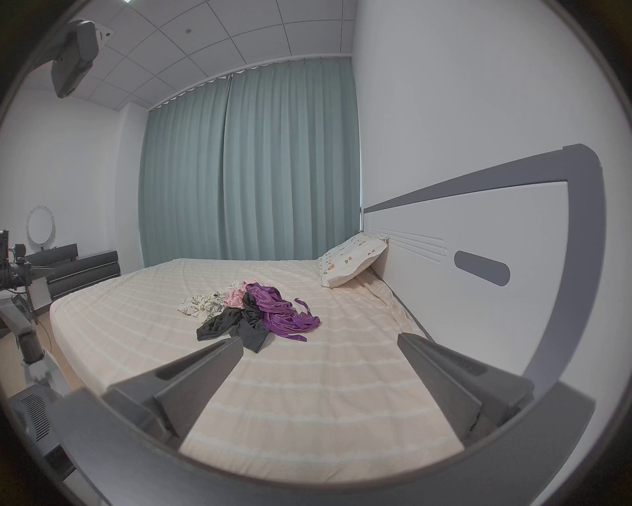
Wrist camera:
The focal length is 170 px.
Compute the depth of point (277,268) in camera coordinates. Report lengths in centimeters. Its depth is about 128.6 centimeters.
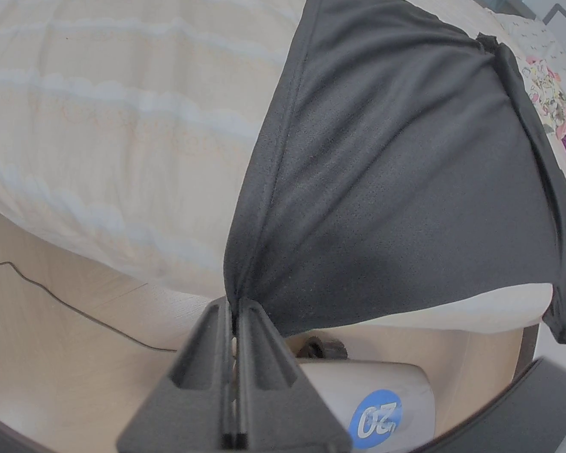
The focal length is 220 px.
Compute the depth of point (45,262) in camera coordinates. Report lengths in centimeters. Its depth is about 37.4 centimeters.
